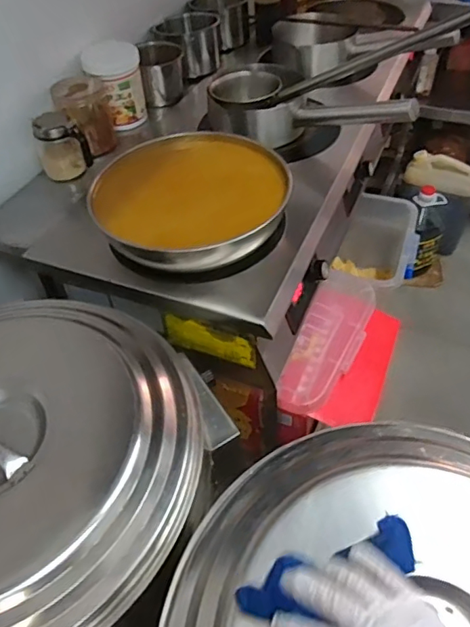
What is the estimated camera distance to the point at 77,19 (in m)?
1.089

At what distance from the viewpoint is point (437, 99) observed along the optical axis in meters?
1.995

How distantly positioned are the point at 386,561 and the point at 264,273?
48.3cm

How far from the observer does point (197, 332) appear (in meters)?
0.781

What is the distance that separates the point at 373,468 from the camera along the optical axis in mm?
509

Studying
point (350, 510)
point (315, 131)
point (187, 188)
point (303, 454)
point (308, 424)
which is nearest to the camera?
point (350, 510)

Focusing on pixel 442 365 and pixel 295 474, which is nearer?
pixel 295 474

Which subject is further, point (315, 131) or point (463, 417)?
point (463, 417)

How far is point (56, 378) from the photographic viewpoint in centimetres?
90.0

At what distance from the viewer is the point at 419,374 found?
5.236 ft

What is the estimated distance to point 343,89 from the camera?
1.214m

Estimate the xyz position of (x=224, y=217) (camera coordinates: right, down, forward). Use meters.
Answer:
(-0.017, -0.155, 0.826)

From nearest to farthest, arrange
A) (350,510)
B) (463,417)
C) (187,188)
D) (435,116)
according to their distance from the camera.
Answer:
1. (350,510)
2. (187,188)
3. (463,417)
4. (435,116)

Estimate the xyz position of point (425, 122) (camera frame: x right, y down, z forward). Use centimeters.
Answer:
(72.9, -72.9, 193.8)

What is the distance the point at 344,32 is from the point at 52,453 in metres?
1.097

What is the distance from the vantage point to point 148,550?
49.5 cm

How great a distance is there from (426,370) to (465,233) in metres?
0.592

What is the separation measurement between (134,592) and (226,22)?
1265 millimetres

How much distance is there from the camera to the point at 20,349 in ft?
2.860

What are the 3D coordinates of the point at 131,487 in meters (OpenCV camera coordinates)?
(-0.101, 0.169, 0.517)

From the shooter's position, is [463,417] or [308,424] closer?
[308,424]

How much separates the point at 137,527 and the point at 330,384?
1.689ft

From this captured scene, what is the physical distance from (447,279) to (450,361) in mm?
416
